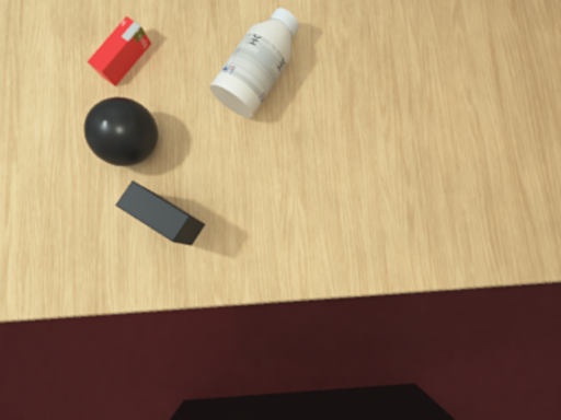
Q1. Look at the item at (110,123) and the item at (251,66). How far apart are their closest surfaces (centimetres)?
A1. 6.3

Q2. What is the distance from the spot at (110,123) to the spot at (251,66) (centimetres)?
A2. 14.0

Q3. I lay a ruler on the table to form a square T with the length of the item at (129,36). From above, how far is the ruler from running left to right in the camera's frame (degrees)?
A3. 38

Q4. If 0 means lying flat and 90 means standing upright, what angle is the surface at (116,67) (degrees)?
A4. 90

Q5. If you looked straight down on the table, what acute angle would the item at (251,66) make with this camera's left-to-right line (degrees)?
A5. 58

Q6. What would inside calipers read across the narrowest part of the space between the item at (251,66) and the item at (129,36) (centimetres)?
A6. 9.7

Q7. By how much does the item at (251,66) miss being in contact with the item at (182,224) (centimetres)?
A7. 11.8

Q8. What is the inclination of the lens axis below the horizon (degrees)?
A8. 82

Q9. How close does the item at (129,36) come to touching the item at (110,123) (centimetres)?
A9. 3.7

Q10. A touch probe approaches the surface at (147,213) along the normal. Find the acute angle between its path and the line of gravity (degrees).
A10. 0

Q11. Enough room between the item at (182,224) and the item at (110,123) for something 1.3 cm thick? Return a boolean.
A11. true

